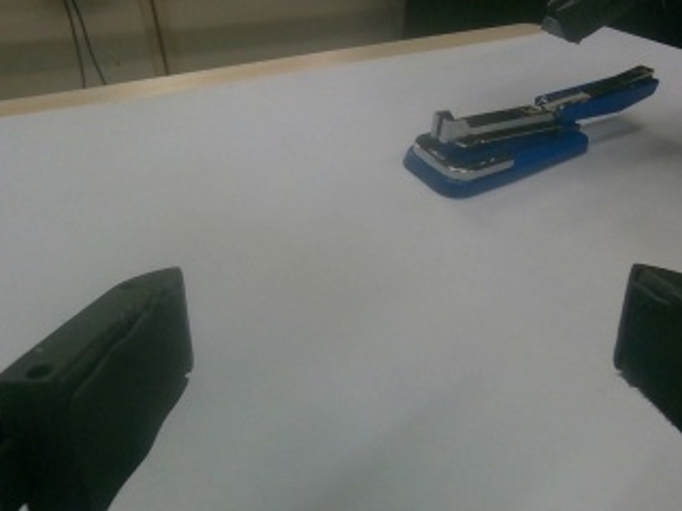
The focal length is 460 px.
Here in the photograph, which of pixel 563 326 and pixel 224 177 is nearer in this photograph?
pixel 563 326

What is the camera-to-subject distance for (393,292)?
0.215m

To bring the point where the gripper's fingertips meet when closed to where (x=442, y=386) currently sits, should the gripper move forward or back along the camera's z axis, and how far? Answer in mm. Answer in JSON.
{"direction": "forward", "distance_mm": 64}

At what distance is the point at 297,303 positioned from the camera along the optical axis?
0.208 meters

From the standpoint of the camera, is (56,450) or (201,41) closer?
(56,450)

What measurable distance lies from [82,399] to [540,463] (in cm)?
14.7

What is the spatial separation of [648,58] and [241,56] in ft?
4.247

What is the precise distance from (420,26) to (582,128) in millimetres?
1273

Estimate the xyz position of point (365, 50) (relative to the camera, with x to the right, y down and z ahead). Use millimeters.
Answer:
(30, -247, 555)

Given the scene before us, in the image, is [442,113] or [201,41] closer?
[442,113]

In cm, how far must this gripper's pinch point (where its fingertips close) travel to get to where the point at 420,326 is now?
9.2

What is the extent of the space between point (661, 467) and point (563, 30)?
0.241 metres

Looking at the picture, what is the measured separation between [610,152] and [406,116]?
0.501ft

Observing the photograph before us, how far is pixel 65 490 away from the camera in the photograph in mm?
64

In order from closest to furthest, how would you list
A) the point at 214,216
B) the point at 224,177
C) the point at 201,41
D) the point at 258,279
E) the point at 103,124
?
the point at 258,279 < the point at 214,216 < the point at 224,177 < the point at 103,124 < the point at 201,41

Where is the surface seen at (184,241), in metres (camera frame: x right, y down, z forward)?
(-0.080, -0.007, 0.239)

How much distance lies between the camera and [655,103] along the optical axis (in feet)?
1.311

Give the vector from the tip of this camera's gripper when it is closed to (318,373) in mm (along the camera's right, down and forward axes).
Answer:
(-22, 39, 68)

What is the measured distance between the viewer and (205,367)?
182 mm

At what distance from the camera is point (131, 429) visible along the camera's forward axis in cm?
7.4

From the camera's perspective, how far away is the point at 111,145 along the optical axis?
0.312m

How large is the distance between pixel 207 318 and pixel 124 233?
0.080 m

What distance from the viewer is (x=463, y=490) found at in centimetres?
14.8

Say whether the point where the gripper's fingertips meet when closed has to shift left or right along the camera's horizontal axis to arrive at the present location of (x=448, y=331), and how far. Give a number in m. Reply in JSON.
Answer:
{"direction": "right", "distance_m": 0.033}

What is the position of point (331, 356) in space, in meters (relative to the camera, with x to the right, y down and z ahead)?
(-0.004, 0.041, 0.187)

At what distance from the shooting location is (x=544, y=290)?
21.8 centimetres

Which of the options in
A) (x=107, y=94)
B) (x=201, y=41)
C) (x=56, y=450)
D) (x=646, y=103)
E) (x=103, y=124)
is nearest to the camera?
(x=56, y=450)
